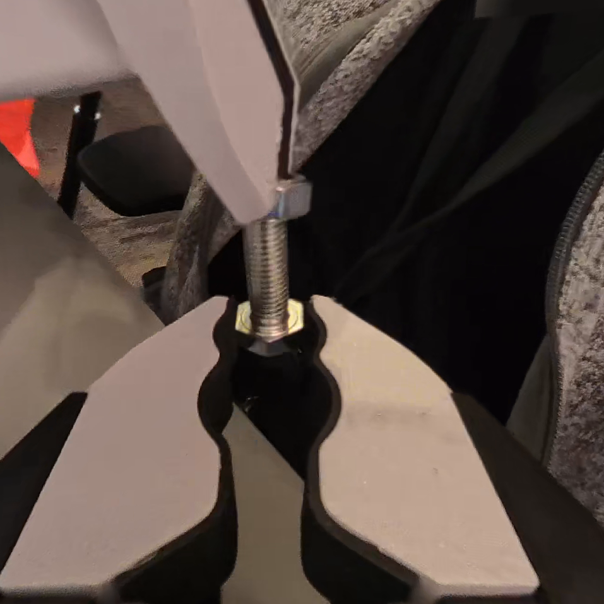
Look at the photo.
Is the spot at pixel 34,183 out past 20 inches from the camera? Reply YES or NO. NO
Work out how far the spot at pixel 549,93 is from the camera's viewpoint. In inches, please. 8.2 inches
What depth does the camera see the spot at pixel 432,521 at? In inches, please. 2.7 inches
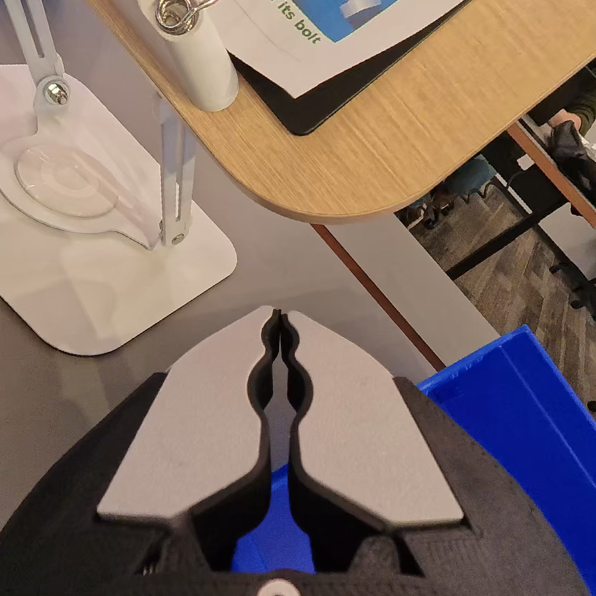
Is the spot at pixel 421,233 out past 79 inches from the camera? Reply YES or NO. YES
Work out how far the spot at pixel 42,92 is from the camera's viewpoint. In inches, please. 11.1 inches
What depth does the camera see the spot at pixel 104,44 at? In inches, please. 15.4 inches
